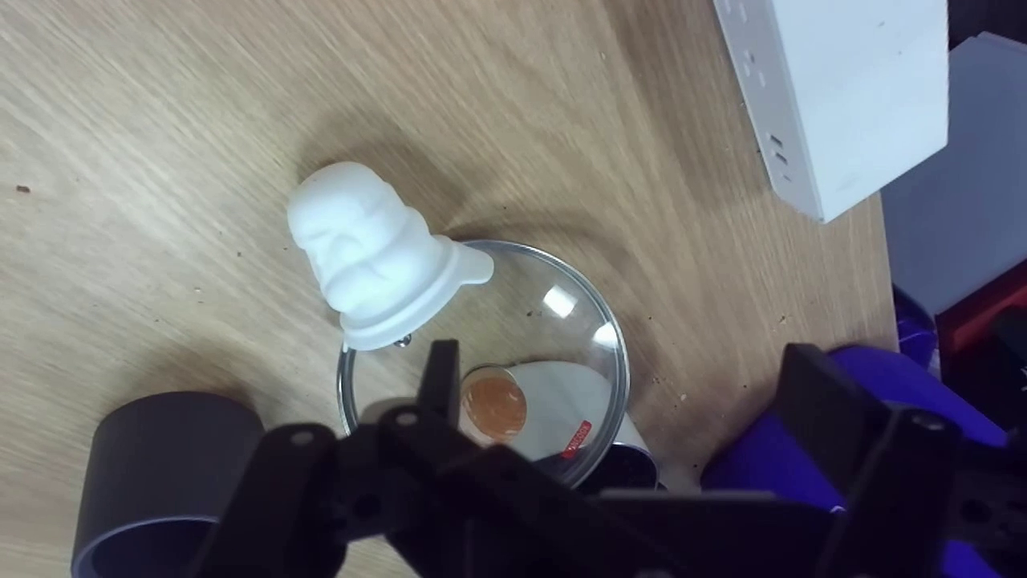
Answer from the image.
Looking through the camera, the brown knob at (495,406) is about 30 centimeters away.
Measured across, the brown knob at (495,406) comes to 3 centimeters.
